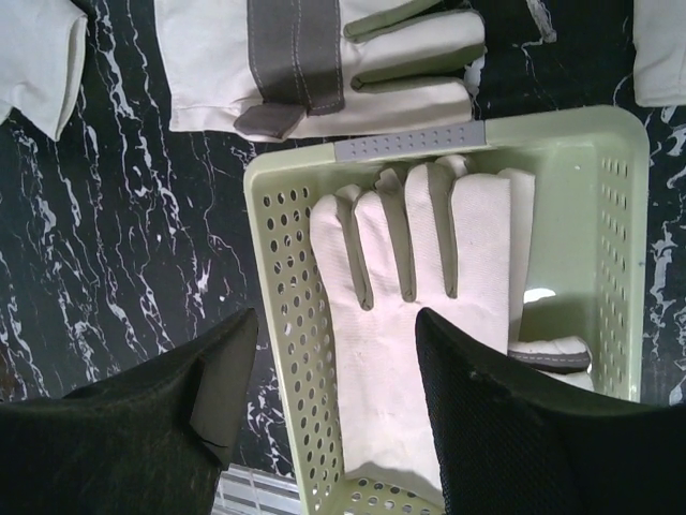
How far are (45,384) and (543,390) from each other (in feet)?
2.291

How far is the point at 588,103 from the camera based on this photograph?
0.247 meters

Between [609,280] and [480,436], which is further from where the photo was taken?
[609,280]

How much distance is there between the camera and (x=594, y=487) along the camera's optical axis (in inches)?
2.03

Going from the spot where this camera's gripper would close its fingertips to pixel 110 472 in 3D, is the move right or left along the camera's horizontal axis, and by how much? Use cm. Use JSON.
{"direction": "left", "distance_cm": 2.9}

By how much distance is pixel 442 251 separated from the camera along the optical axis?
0.915ft

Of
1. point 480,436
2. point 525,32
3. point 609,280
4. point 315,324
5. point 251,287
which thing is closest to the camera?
point 480,436

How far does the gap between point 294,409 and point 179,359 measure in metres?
0.222

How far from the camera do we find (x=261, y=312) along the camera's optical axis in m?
0.390

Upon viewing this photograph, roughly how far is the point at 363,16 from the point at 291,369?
24.4 centimetres

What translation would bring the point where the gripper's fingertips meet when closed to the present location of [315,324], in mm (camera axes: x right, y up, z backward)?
(-19, -28, -175)

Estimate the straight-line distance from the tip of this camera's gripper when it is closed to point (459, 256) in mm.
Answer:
145

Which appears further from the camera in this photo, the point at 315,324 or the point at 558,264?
the point at 315,324

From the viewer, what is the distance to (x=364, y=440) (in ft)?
1.150

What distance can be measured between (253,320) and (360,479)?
0.278m

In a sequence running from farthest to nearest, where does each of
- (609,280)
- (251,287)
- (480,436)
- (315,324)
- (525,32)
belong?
(251,287)
(315,324)
(525,32)
(609,280)
(480,436)

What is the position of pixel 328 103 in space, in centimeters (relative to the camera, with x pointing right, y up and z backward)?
(-1.1, 11.5, -30.4)

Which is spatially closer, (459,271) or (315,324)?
(459,271)

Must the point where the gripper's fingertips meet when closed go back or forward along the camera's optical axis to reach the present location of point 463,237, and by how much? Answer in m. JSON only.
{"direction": "forward", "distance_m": 0.115}

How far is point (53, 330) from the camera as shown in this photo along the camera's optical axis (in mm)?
541

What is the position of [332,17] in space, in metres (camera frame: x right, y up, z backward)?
(-0.007, 0.166, -0.284)

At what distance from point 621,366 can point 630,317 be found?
1.27 inches

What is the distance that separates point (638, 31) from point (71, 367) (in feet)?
2.172

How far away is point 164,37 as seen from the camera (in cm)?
33.9

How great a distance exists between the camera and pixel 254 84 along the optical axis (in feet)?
1.044

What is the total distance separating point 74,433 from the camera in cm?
4.7

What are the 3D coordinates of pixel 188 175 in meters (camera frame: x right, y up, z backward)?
(-0.142, 0.079, -0.383)
